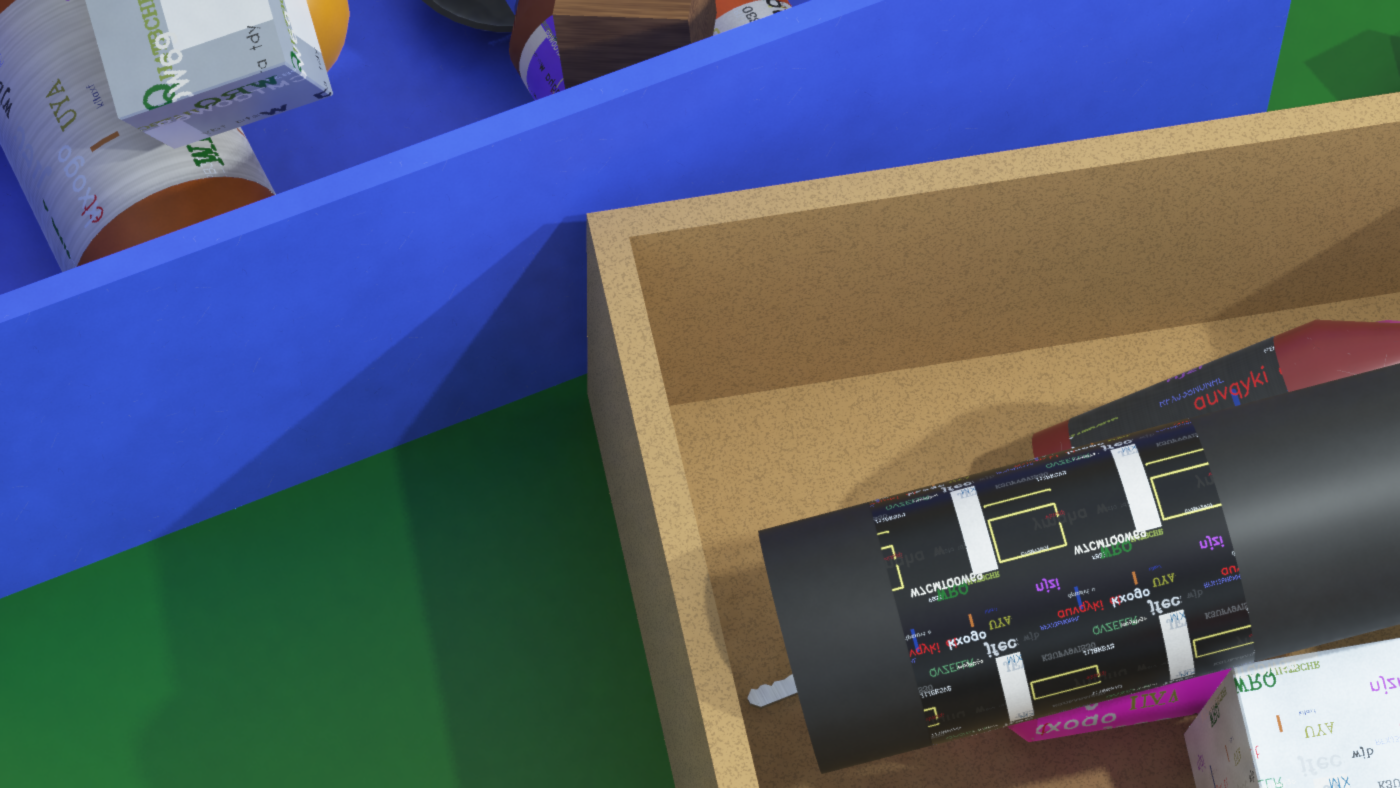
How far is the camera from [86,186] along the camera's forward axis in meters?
1.55

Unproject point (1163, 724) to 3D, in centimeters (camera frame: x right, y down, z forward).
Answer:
(17.4, 12.4, 152.2)

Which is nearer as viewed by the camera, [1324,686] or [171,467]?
[1324,686]

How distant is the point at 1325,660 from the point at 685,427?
29.6 centimetres

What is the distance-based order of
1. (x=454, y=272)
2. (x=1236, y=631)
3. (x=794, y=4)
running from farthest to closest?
(x=794, y=4) > (x=454, y=272) > (x=1236, y=631)

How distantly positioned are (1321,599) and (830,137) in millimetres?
295

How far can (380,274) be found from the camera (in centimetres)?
149.2

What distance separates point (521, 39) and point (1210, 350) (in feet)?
1.00

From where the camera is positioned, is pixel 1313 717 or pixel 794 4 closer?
pixel 1313 717

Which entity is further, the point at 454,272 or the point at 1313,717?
the point at 454,272

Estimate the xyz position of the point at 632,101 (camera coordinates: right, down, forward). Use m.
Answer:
(-0.025, -0.107, 1.479)

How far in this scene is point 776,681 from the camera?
152.7 centimetres

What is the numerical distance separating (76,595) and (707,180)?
0.948 ft

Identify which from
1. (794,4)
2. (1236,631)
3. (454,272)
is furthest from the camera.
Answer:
(794,4)

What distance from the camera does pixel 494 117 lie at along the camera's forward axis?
1.47 meters

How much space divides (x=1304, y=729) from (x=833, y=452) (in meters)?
0.26

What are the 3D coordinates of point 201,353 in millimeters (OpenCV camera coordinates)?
(-182, -15, 1480)

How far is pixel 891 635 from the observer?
4.498ft

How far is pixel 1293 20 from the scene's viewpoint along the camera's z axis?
67.68 inches

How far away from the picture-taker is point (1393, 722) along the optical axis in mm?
1412

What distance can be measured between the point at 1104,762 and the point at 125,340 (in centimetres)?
39.5

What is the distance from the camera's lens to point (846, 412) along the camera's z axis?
159.9 centimetres

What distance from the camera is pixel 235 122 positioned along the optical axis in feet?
5.02
